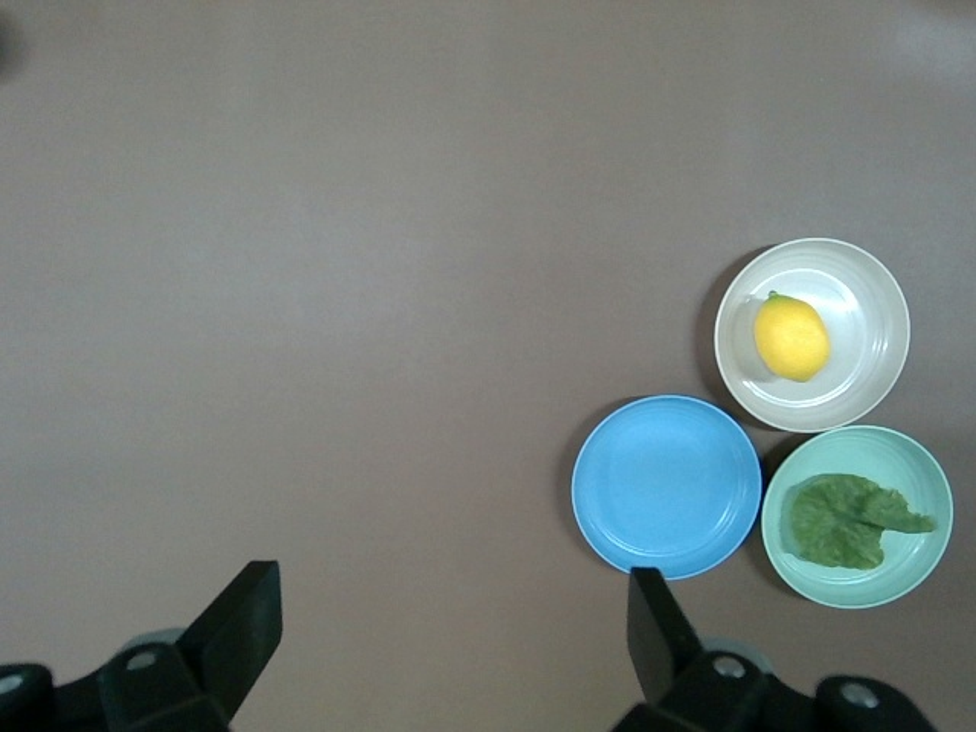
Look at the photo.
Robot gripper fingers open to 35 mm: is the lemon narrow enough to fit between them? no
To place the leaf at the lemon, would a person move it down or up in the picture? up
